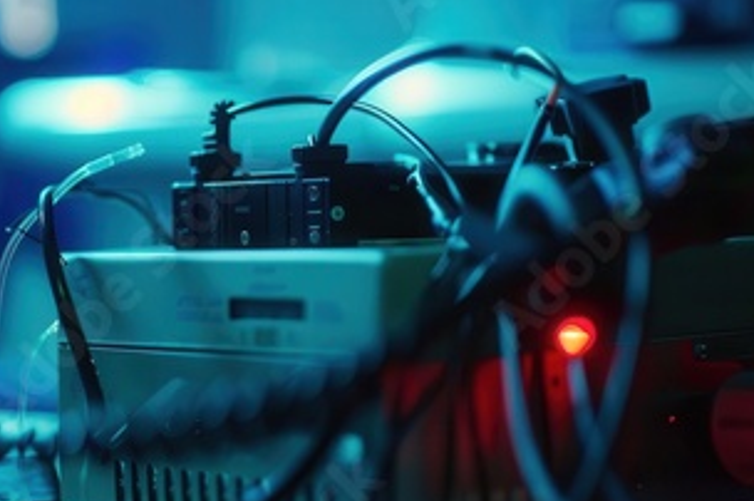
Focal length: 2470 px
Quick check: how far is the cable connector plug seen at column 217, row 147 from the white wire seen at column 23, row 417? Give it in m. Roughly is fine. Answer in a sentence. Between the cable connector plug seen at column 217, row 147 and the white wire seen at column 23, row 417, the distance is 0.3 metres.
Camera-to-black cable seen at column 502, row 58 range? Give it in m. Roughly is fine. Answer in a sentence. From the viewpoint of this photo, the black cable seen at column 502, row 58 is 1.3 metres away.
